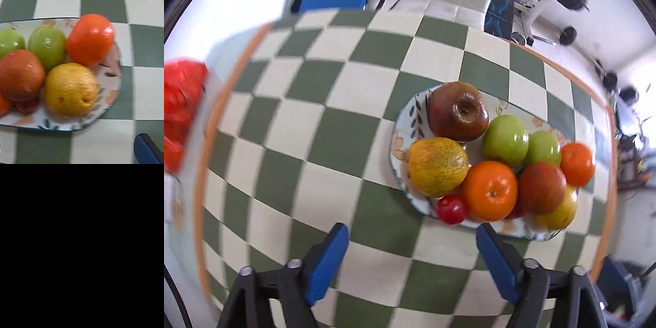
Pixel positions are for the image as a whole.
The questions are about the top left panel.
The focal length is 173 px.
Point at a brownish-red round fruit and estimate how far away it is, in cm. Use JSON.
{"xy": [20, 75], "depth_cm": 16.2}
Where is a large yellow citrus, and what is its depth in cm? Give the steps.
Location: (70, 89)
Opposite edges: (44, 85), (98, 95)
Apparent size = sqrt((98 - 44)^2 + (95 - 85)^2) = 55 px
Real size ≈ 5.8 cm
Distance from the camera = focal length * real size / apparent size = 173 * 5.8 / 55 = 18.2 cm
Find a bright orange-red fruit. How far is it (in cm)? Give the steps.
Location: (91, 39)
Opposite edges: (71, 30), (110, 49)
Apparent size = sqrt((110 - 71)^2 + (49 - 30)^2) = 43 px
Real size ≈ 4.8 cm
Distance from the camera = focal length * real size / apparent size = 173 * 4.8 / 43 = 19.3 cm
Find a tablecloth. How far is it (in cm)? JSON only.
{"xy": [151, 92], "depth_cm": 21.7}
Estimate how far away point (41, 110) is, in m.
0.220
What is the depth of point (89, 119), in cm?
19.5
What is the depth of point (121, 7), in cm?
26.1
